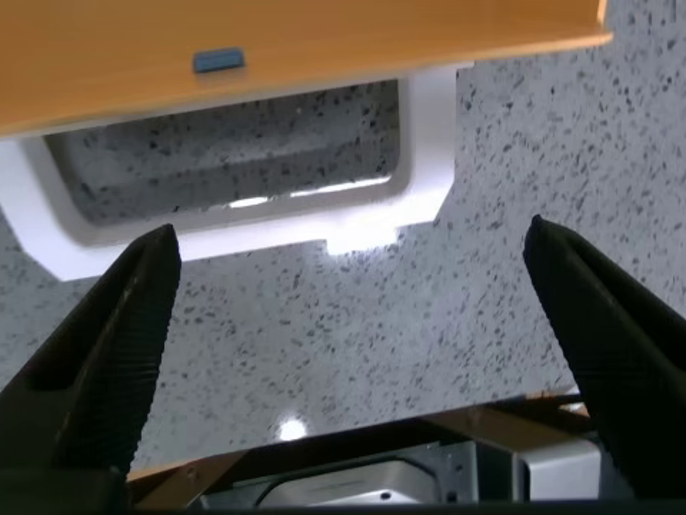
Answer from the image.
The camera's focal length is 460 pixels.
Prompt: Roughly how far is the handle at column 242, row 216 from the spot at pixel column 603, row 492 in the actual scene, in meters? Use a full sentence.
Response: The spot at pixel column 603, row 492 lies at a distance from the handle at column 242, row 216 of about 0.338 m.

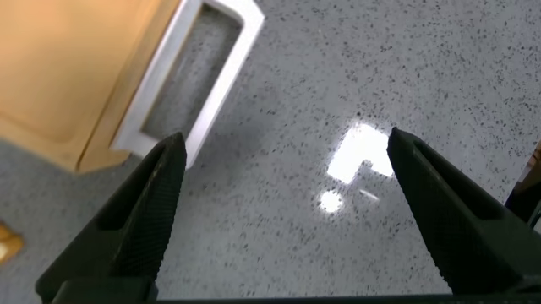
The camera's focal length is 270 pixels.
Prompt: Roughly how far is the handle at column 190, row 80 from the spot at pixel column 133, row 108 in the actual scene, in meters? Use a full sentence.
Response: The spot at pixel column 133, row 108 lies at a distance from the handle at column 190, row 80 of about 0.064 m.

